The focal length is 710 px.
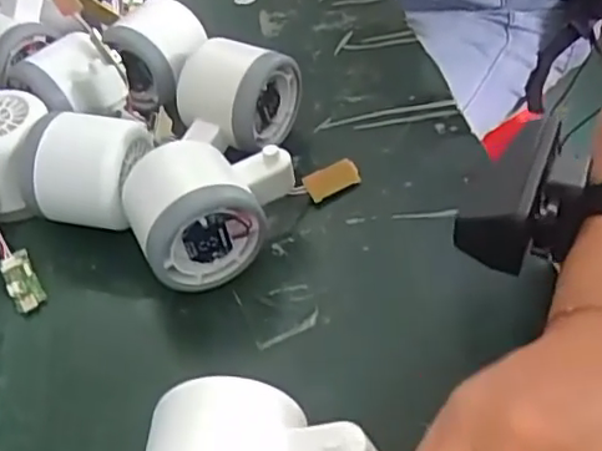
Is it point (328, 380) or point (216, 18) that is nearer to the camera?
point (328, 380)

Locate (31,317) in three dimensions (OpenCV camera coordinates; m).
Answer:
(-0.134, 0.045, 0.350)

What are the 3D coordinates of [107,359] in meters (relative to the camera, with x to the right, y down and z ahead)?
(-0.091, 0.063, 0.333)

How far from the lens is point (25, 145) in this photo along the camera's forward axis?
363 mm

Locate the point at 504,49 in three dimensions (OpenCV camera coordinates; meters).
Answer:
(0.214, -0.186, 0.754)

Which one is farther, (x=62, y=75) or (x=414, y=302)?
(x=62, y=75)

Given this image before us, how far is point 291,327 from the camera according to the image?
0.34 meters

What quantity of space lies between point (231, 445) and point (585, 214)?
6.32 inches

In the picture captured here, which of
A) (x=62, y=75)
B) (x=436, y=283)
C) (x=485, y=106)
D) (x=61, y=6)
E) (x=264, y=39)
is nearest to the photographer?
(x=436, y=283)

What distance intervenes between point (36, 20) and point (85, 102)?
97 mm

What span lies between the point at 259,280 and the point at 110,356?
3.17 inches

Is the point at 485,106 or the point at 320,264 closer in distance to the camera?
the point at 320,264

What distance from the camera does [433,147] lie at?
16.43 inches

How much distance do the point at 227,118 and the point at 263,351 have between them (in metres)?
0.13

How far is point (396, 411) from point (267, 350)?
64 mm

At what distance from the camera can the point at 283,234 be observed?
1.241 feet

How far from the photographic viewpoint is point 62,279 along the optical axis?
0.37 m

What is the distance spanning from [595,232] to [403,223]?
0.11 m

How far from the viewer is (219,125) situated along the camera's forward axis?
392 millimetres

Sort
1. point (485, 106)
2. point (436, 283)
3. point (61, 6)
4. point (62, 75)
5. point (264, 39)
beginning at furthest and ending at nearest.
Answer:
1. point (485, 106)
2. point (264, 39)
3. point (61, 6)
4. point (62, 75)
5. point (436, 283)

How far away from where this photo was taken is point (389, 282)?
1.156 ft

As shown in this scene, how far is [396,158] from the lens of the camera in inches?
16.16

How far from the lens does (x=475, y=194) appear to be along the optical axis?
386 mm
